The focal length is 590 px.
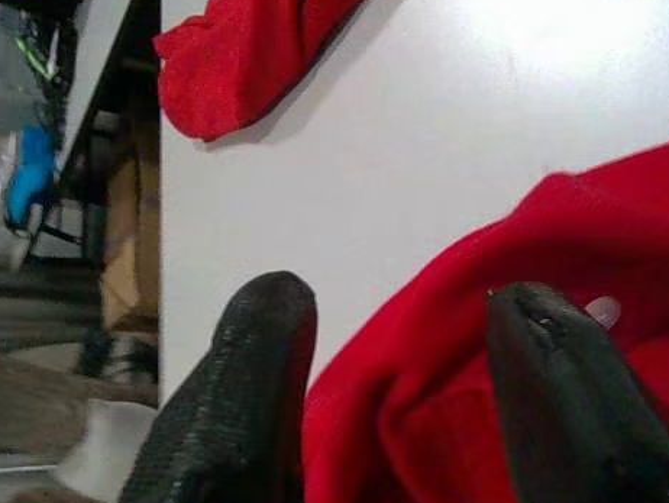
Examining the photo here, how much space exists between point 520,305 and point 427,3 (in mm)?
275

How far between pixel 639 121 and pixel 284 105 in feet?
0.947

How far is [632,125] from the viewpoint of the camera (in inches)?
8.37

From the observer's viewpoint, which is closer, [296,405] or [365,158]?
[296,405]

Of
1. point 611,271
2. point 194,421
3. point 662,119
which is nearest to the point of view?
point 194,421

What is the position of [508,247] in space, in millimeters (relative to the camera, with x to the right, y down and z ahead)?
(39, -1, 130)

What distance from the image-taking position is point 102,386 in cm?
119.8

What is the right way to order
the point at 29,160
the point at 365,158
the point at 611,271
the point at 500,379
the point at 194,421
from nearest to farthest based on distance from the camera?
the point at 194,421 → the point at 500,379 → the point at 611,271 → the point at 365,158 → the point at 29,160

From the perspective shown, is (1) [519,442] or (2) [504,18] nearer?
(1) [519,442]

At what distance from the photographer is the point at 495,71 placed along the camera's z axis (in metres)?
0.273

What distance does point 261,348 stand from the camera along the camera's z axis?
0.242 feet

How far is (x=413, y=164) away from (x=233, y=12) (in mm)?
236

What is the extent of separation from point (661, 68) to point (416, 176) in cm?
13.2

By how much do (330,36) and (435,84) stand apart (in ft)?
0.407

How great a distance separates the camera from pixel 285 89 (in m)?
0.433

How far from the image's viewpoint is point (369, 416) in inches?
6.18

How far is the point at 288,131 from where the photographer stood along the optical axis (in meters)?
0.441

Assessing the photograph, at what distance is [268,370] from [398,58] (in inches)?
11.65

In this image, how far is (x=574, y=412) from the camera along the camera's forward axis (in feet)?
0.213

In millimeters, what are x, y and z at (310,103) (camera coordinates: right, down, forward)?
(-17, -105, 418)

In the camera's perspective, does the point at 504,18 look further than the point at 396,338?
Yes

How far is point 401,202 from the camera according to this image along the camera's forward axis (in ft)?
1.051

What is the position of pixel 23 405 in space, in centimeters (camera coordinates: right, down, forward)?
(-61.2, 30.3, 115.5)
